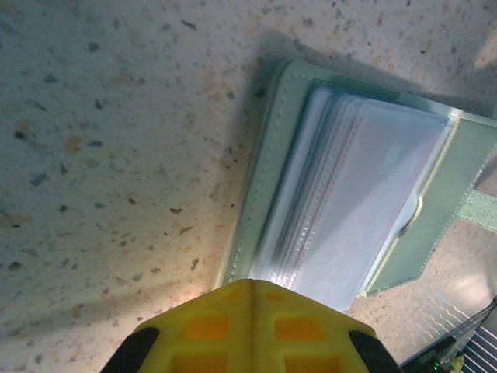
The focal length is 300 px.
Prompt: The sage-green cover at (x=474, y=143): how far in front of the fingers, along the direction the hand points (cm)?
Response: 7.2 cm.

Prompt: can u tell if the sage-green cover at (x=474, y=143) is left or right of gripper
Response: Right.

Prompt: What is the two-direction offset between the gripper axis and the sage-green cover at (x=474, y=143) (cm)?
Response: Right by 10.6 cm, up by 2.6 cm.

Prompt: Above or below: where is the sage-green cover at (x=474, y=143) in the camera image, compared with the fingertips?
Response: Above.

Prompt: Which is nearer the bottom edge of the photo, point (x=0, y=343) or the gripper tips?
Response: Point (x=0, y=343).

